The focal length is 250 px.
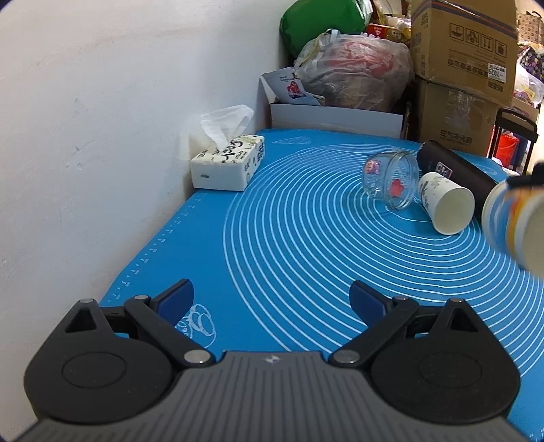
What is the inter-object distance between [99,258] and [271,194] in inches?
10.02

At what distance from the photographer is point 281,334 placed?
0.644 feet

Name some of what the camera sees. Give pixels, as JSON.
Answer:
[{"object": "glass jar", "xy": [390, 180]}]

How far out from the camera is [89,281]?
22.9 cm

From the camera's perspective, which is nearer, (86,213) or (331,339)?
(331,339)

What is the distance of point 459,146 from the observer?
56.8 cm

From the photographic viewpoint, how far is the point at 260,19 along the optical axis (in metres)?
0.54

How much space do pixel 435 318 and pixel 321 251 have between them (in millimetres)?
195

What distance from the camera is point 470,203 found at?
253 millimetres

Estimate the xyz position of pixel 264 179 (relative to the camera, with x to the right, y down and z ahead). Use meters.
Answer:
(-0.016, -0.070, 0.420)

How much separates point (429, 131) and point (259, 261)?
2.102 ft

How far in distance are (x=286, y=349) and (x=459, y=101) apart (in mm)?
731

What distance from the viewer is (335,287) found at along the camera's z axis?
23.4cm

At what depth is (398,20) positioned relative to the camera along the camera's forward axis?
0.72 meters

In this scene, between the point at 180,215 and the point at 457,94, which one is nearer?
the point at 180,215

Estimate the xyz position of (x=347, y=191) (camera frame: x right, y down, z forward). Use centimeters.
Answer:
(11.2, -4.6, 37.6)

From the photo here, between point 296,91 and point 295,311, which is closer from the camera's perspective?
point 295,311

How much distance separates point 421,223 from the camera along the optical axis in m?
0.30
